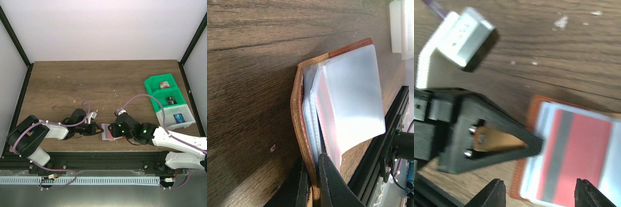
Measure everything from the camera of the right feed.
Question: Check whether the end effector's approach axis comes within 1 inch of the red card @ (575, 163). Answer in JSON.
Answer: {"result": false}

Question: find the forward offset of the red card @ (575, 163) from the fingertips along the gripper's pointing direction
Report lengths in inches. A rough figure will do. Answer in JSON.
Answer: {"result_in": 3}

